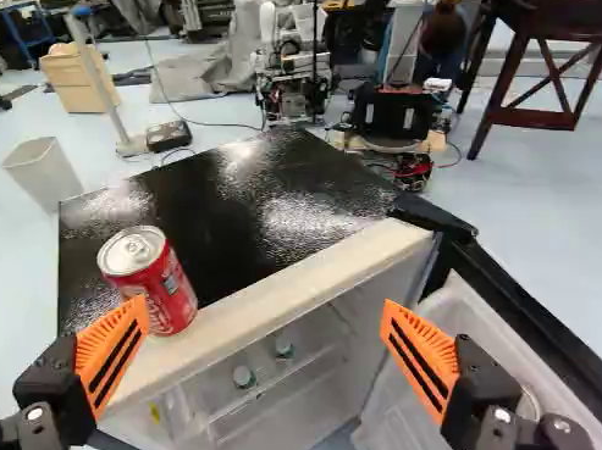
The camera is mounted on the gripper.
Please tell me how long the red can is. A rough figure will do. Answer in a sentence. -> End to end, the red can spans about 0.1 m.
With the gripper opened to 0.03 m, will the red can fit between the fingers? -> Nope.
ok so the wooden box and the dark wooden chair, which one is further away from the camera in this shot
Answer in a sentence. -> Between the wooden box and the dark wooden chair, the one lying at greater depth is the wooden box.
